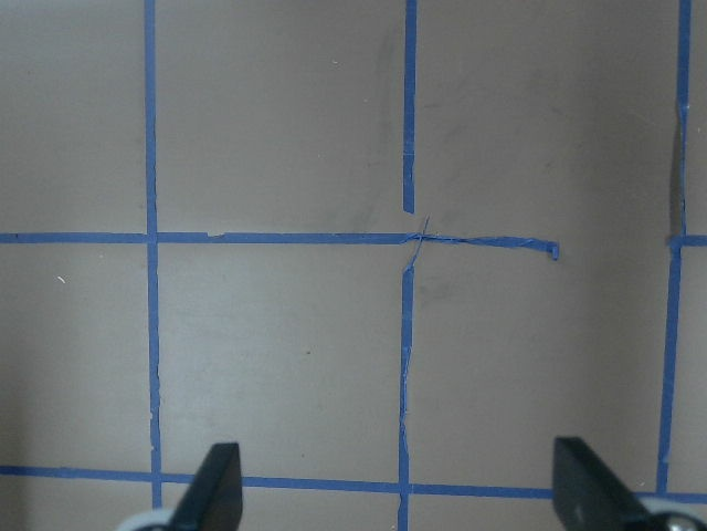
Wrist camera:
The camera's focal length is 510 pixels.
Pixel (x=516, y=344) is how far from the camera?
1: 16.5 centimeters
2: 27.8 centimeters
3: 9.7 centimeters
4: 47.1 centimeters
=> 4
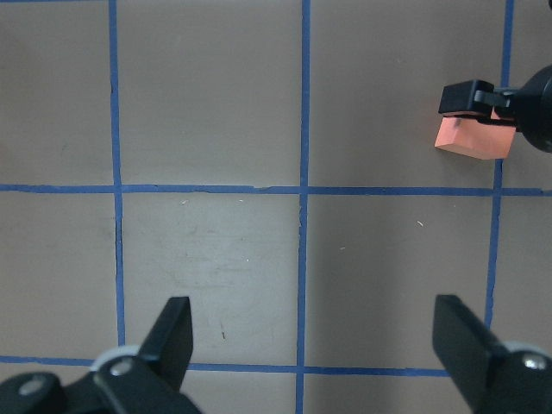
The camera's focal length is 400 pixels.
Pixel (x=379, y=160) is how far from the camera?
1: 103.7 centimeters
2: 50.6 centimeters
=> 2
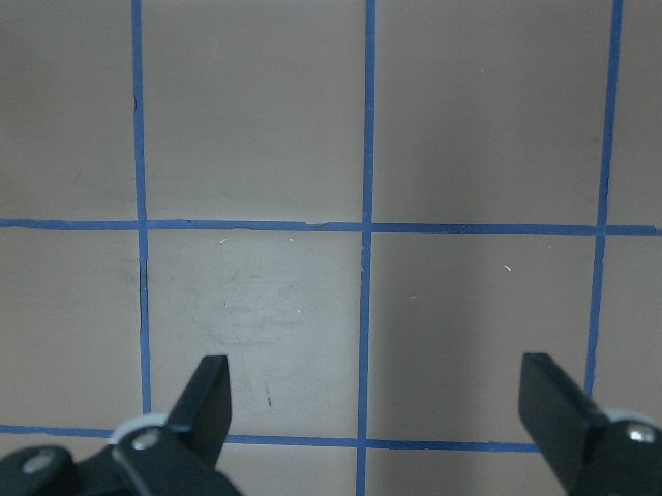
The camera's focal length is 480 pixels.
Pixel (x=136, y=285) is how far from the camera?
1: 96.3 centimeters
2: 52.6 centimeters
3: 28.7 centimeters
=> 2
